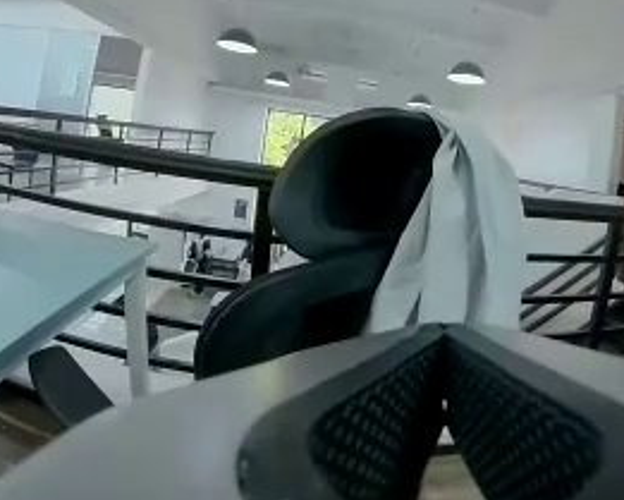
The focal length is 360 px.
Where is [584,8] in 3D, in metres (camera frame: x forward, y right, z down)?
(2.904, 3.275, -2.921)

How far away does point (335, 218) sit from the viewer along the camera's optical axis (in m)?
0.401

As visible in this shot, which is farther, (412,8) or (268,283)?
(412,8)

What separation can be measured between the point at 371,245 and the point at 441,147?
13.9cm

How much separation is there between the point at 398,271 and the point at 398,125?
157mm

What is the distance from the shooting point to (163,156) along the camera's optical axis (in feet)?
4.268

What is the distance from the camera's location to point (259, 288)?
0.323 meters

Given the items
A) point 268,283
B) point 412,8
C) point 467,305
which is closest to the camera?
point 268,283

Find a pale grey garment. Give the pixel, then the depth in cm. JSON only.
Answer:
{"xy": [462, 235], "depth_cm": 35.5}

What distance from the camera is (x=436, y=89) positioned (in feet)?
21.455

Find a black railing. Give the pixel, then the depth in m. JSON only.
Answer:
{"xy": [106, 154], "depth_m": 1.268}

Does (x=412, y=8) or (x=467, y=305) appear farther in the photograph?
(x=412, y=8)

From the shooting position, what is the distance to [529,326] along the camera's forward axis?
294.9 centimetres

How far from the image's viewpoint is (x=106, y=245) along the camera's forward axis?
46.49 inches

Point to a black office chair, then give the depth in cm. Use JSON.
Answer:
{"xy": [319, 245], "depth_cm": 38.6}

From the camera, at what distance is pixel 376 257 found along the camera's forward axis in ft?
1.332

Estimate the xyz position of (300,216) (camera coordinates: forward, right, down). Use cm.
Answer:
(37.8, -1.3, -3.3)

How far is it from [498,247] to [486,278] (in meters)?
0.037

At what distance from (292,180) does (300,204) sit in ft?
0.083

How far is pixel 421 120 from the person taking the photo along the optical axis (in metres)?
0.335
